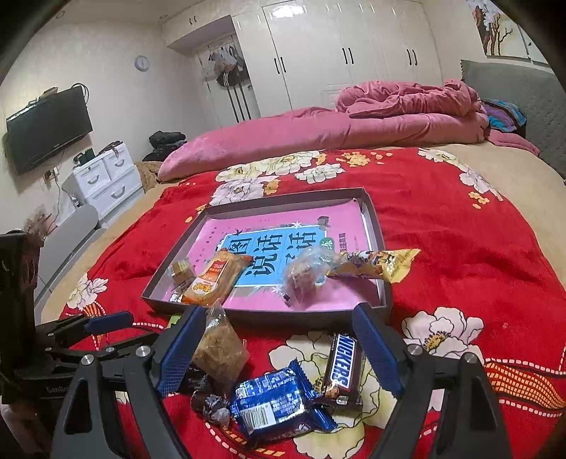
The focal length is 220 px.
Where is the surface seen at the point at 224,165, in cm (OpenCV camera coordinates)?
(-19.2, -28.0, 68.8)

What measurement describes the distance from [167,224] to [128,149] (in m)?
1.964

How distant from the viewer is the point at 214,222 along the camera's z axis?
1.342ft

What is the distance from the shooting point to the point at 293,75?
77.36 inches

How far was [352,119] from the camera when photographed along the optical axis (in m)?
0.600

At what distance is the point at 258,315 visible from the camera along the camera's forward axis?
0.202m

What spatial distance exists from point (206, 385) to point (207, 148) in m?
0.763

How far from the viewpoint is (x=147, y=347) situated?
0.234 feet

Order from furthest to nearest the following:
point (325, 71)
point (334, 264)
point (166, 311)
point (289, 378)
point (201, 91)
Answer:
point (201, 91) → point (325, 71) → point (166, 311) → point (334, 264) → point (289, 378)

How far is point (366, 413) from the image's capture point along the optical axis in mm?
120

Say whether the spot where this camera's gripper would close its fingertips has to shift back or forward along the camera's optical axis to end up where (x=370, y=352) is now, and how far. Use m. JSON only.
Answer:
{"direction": "back", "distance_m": 0.042}

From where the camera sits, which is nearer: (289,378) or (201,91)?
(289,378)

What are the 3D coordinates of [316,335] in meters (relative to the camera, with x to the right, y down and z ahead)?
(0.035, 0.087, 0.198)

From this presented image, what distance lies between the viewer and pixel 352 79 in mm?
1861

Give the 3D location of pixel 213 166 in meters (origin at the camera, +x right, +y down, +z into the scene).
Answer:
(-0.237, -0.287, 0.704)

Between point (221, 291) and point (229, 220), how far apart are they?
7.31 inches

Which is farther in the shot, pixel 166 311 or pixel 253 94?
pixel 253 94

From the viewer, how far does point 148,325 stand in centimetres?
24.3

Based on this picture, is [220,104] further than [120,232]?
Yes

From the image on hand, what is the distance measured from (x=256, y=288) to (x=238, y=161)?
539mm

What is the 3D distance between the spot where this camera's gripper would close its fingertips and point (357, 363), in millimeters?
89

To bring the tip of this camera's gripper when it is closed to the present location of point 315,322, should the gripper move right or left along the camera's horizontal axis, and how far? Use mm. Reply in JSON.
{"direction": "right", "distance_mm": 31}

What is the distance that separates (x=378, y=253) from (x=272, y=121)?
2.372 feet

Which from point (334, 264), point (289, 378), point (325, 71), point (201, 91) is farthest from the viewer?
point (201, 91)

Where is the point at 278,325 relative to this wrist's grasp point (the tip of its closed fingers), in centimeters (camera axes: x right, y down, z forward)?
(-0.3, 4.2, 7.9)

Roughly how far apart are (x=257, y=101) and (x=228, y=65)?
0.999 metres

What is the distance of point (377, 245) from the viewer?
0.248m
